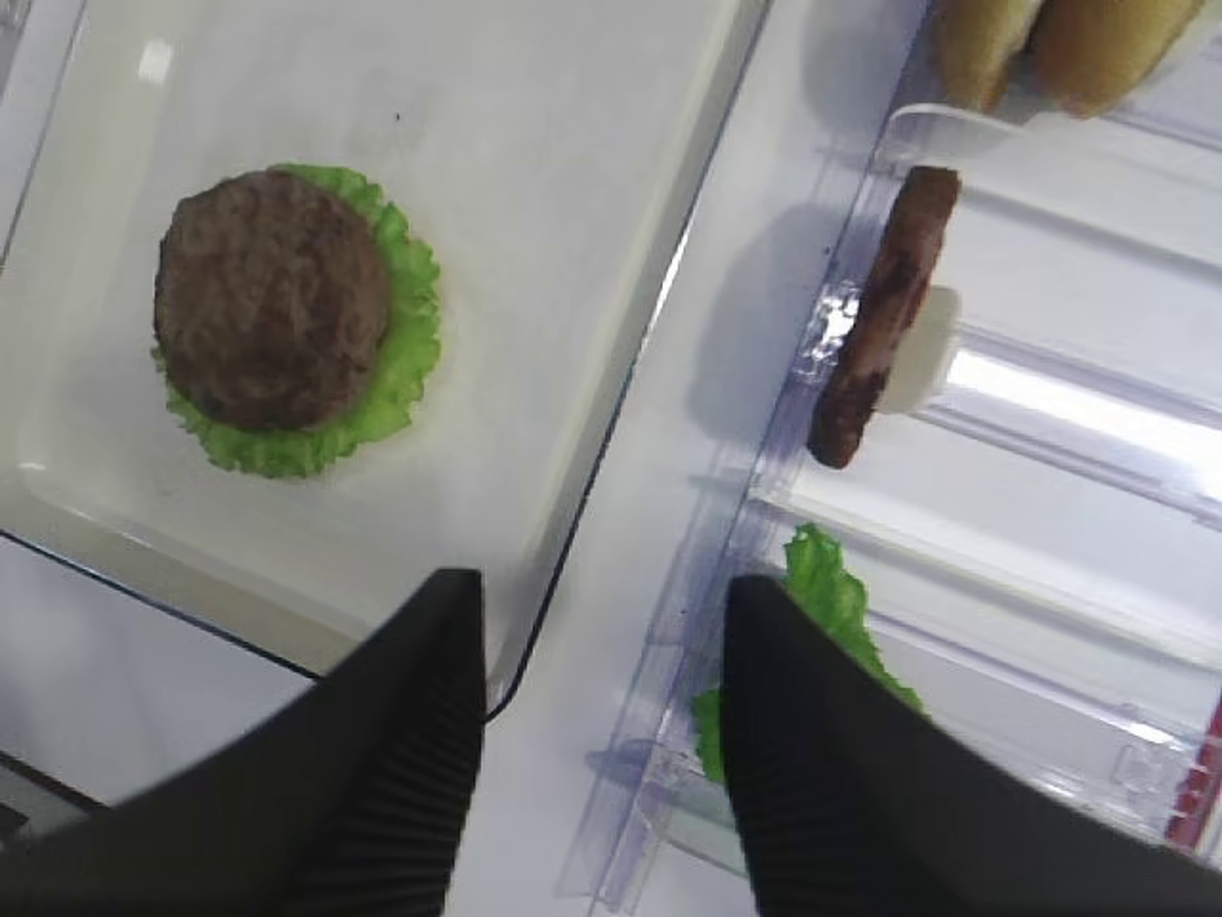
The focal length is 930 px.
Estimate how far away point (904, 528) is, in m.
0.326
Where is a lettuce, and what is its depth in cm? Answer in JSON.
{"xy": [273, 453], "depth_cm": 34.2}
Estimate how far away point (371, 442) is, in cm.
36.0
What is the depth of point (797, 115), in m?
0.332
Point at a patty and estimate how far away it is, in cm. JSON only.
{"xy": [273, 281], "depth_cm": 32.6}
